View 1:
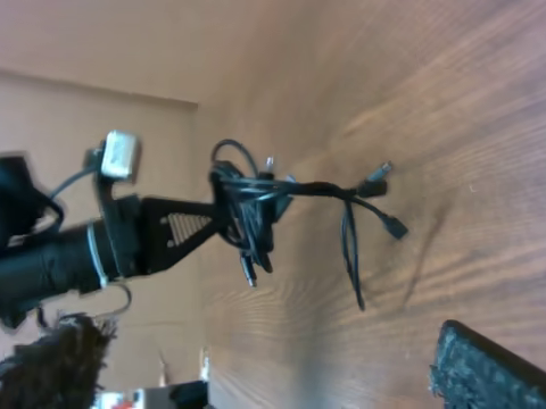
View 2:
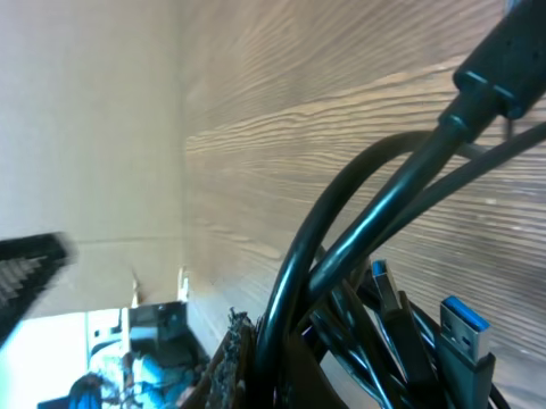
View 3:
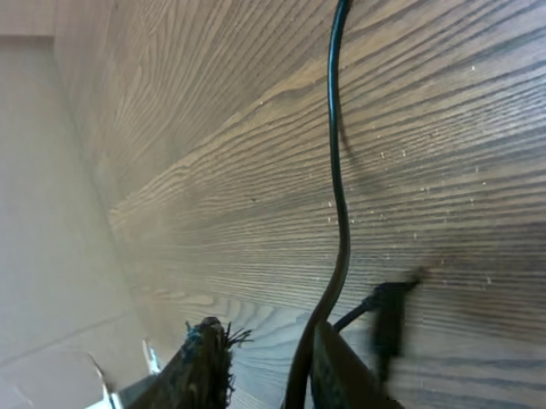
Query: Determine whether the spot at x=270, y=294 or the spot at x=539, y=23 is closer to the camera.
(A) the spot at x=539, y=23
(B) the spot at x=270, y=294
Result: (A) the spot at x=539, y=23
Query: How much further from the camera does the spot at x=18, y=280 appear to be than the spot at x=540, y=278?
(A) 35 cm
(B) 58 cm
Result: (B) 58 cm
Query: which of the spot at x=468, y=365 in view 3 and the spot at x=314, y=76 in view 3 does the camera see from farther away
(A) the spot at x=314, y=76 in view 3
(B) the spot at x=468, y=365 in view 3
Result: (A) the spot at x=314, y=76 in view 3
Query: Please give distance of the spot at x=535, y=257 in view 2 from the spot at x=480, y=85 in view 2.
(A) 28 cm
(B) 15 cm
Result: (B) 15 cm
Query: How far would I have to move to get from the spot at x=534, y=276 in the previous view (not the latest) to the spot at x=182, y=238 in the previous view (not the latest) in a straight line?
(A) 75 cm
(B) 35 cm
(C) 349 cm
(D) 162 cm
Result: (A) 75 cm
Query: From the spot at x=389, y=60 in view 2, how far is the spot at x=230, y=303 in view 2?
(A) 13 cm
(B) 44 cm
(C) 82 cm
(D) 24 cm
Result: (B) 44 cm
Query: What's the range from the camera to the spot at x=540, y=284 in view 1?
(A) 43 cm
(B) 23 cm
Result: (B) 23 cm
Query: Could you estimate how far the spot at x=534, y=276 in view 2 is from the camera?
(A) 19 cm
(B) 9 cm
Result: (A) 19 cm
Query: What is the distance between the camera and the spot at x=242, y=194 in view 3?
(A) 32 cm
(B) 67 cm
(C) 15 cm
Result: (A) 32 cm
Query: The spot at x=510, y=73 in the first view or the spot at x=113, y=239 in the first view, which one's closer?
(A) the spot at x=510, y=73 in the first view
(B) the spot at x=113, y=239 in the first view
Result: (A) the spot at x=510, y=73 in the first view
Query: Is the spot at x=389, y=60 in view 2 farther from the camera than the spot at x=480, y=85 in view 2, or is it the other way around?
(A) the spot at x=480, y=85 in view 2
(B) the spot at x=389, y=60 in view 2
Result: (B) the spot at x=389, y=60 in view 2
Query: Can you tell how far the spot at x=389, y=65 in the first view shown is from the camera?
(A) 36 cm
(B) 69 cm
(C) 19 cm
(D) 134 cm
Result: (A) 36 cm
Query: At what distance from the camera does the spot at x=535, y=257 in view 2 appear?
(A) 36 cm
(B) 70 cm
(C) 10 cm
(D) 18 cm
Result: (D) 18 cm
